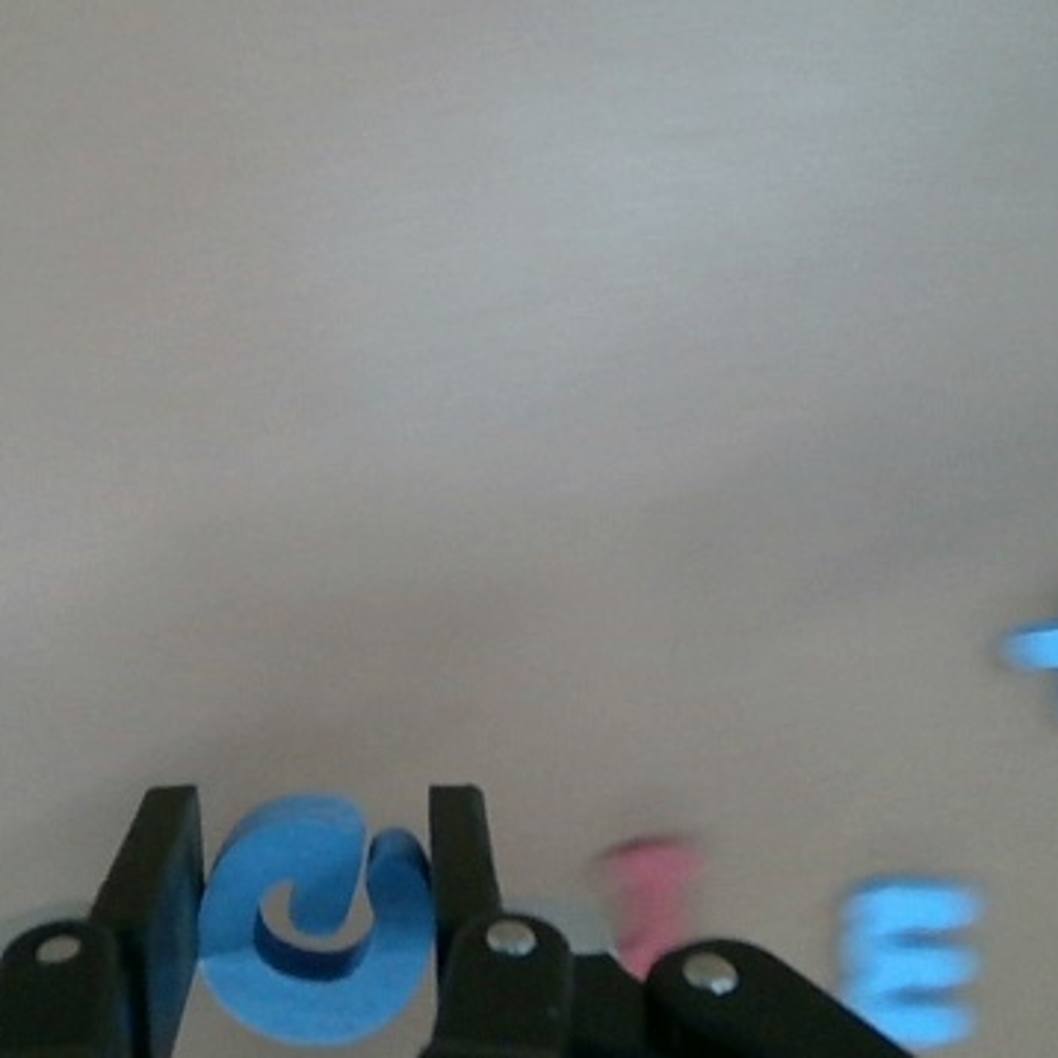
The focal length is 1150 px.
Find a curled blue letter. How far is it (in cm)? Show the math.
Pixel: (294, 994)
Endpoints: (278, 1039), (354, 809)
Span in the image = √((354 - 278)² + (1039 - 809)²) = 242 px
Actual span ≈ 3.1 cm
Depth = focal length · actual span / span in the image = 1150 · 3.1 / 242 = 14.7 cm
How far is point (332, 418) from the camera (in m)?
0.271
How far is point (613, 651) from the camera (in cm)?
27.1
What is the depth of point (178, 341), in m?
0.272
